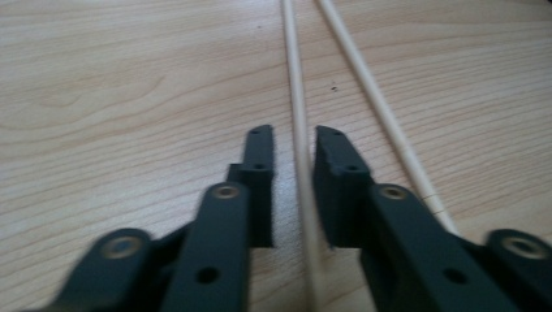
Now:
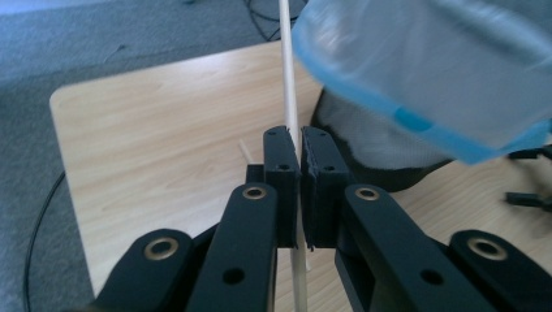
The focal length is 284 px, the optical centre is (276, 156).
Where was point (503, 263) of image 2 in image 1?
on the gripper
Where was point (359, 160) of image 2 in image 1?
out of view
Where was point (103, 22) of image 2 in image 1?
out of view
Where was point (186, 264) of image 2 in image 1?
on the gripper
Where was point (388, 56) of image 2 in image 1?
out of view
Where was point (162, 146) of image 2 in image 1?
out of view
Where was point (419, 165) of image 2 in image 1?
out of view
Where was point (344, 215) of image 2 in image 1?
on the gripper
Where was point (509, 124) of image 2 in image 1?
out of view
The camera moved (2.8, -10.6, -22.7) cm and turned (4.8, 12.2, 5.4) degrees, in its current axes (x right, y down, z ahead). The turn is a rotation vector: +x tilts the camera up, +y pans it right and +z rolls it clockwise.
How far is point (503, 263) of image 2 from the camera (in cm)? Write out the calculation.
Same point in image 1: it moves with the camera, so can't triangulate
Depth ~ 5.6 cm
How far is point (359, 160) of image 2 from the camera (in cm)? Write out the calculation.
Same point in image 1: out of view, so can't triangulate
Depth ~ 36.0 cm
